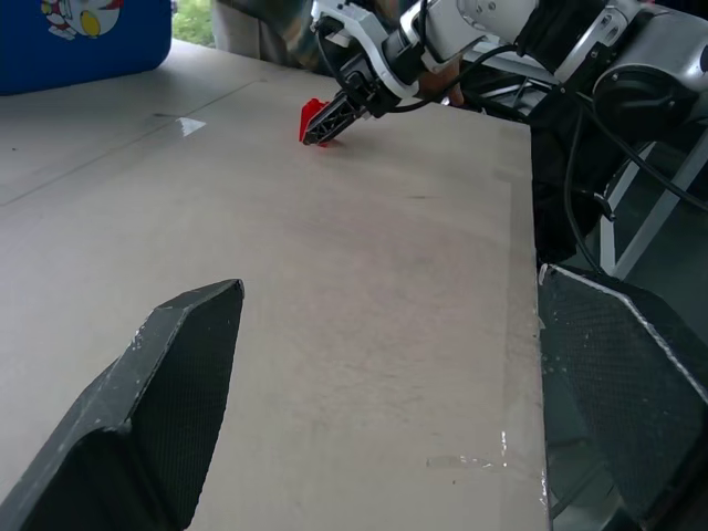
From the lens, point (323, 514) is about 17.1 centimeters away.
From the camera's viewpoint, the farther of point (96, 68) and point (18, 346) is point (96, 68).
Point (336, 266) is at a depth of 29.8 centimeters.
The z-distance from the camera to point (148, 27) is 52.2 centimeters.
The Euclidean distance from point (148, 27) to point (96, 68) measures 8.6 centimeters.
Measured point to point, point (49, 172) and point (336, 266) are 23.5 centimeters apart.
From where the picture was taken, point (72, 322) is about 22.5 centimeters away.
